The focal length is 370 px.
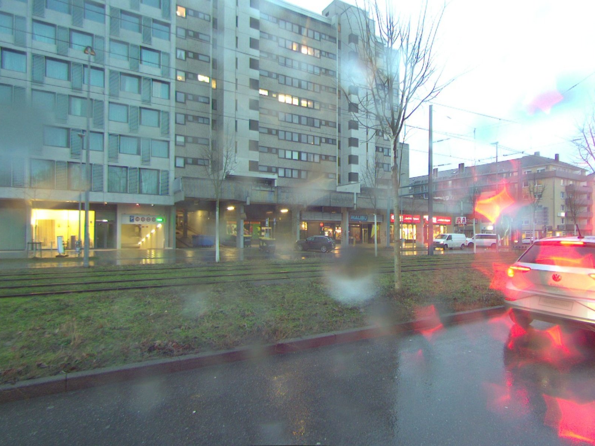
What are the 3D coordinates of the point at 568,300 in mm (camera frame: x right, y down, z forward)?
(3612, 1001, 4943)

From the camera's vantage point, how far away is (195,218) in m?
54.6

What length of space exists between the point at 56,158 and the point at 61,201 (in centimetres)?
394

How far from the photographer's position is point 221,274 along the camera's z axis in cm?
1039

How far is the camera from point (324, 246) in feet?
122

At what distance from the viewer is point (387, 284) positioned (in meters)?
9.04

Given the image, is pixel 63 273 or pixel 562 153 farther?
pixel 562 153

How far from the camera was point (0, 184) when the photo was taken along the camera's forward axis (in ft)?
95.0

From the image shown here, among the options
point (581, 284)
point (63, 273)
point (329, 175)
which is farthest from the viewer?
point (329, 175)

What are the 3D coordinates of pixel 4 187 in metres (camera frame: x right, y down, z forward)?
(-23.51, -2.74, 29.06)

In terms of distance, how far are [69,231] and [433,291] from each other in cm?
3480

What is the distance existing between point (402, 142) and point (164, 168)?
32326mm

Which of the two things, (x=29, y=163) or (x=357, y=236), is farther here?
(x=357, y=236)

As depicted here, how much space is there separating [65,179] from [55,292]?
1148 inches

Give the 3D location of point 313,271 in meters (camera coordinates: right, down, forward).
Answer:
(0.51, 1.48, 11.65)

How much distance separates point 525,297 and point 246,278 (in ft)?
19.4

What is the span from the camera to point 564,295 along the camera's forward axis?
197 inches

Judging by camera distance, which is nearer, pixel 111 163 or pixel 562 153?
pixel 562 153

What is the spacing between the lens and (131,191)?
111 ft

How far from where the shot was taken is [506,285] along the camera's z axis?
5.75 metres

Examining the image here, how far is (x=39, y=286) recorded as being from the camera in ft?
26.3

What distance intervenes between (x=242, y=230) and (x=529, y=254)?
42.2 m

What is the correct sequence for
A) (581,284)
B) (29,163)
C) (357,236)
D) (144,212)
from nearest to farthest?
(581,284)
(29,163)
(144,212)
(357,236)
